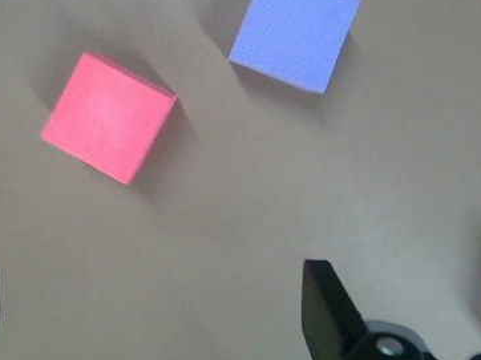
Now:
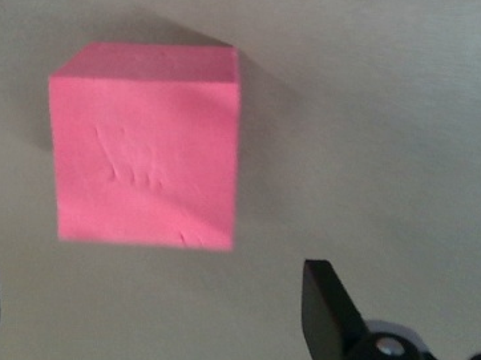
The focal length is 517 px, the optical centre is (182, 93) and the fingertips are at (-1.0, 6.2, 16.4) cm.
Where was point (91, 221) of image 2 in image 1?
[62, 134]
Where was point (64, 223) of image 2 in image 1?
[47, 129]
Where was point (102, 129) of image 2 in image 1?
[95, 90]
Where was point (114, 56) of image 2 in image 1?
[116, 64]
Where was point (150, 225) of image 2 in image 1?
[91, 151]
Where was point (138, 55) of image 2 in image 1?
[127, 71]
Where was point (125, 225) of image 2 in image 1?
[78, 145]
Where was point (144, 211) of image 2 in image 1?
[92, 142]
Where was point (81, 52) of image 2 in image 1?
[98, 55]
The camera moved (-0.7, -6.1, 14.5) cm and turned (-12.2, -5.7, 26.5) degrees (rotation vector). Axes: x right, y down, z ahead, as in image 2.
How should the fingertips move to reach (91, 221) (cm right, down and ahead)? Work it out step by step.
Same point in image 1: (62, 134)
Lens distortion: small
With the camera's turn undone = (62, 134) rotated by (12.2, 5.7, -26.5) degrees = (119, 64)
Shift in y = 64 - 221 = -157 px
Pixels from centre = 64 - 93 = -29 px
Depth = (focal length × move down - pixels from centre × move ahead) / shift = (517 × (-6.1) - (-29) × 14.5) / (-157) = (-3153.7 - (-420.5)) / (-157) = -2733.2 / (-157) = 17.4 cm
Right of the camera = (x - centre x) × depth / focal length = (91 - 182) × 17.4 / 517 = -3.1 cm
Down from the camera = (y - centre y) × depth / focal length = (221 - 93) × 17.4 / 517 = 4.3 cm
From the fingertips = (right, down, depth) - fingertips = (-3.1, 4.3, 17.4) - (-1.0, 6.2, 16.4) = (-2.1, -1.9, 1.0) cm
Would the fingertips close on that exact spot? no
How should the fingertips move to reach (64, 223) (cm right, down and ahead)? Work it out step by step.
Same point in image 1: (47, 129)
Lens distortion: small
With the camera's turn undone = (47, 129) rotated by (12.2, 5.7, -26.5) degrees = (104, 66)
Shift in y = 66 - 223 = -157 px
Pixels from centre = 66 - 93 = -27 px
Depth = (focal length × move down - pixels from centre × move ahead) / shift = (517 × (-6.1) - (-27) × 14.5) / (-157) = (-3153.7 - (-391.5)) / (-157) = -2762.2 / (-157) = 17.6 cm
Right of the camera = (x - centre x) × depth / focal length = (64 - 182) × 17.6 / 517 = -4.0 cm
Down from the camera = (y - centre y) × depth / focal length = (223 - 93) × 17.6 / 517 = 4.4 cm
From the fingertips = (right, down, depth) - fingertips = (-4.0, 4.4, 17.6) - (-1.0, 6.2, 16.4) = (-3.0, -1.8, 1.2) cm
Would the fingertips close on that exact spot? maybe
